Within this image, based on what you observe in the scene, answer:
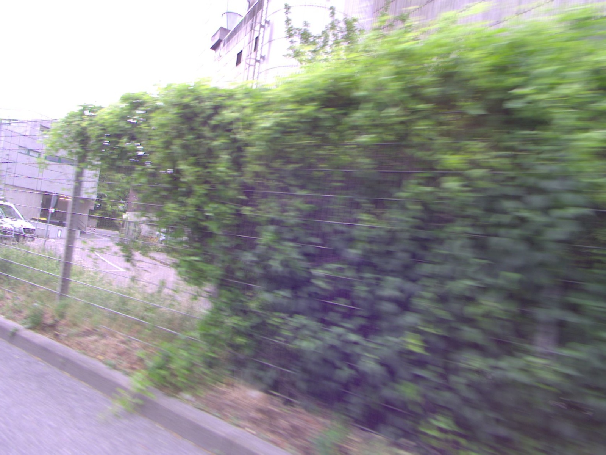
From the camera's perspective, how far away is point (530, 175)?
2351mm

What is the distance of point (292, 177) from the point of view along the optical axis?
3.15 m

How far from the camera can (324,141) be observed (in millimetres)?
3188

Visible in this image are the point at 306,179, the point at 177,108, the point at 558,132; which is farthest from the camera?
the point at 177,108

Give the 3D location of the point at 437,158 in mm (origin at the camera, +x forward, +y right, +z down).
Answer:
(2635, 921, -454)

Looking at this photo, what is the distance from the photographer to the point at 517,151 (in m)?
2.44

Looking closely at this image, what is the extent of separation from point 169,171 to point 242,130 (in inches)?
40.0

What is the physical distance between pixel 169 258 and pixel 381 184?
6.87ft

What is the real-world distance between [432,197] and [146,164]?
2.87 metres

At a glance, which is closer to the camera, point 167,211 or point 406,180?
point 406,180

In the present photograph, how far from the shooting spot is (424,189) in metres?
2.49

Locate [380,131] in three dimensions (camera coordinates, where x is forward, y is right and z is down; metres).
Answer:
(2.87, 0.58, -0.70)

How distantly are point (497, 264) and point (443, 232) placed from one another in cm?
61

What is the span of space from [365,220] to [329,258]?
0.53m

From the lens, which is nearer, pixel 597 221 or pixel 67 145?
pixel 597 221

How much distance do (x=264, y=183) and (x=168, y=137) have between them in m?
1.00

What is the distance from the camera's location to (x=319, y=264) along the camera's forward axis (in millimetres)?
2841

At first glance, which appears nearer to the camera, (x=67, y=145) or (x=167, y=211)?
(x=167, y=211)

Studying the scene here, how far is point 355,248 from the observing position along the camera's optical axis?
265 centimetres

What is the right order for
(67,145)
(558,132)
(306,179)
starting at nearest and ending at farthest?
1. (558,132)
2. (306,179)
3. (67,145)

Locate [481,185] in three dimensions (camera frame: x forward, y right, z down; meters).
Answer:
(2.41, 1.11, -0.25)

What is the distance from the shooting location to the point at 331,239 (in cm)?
296

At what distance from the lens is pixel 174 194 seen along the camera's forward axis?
359 cm
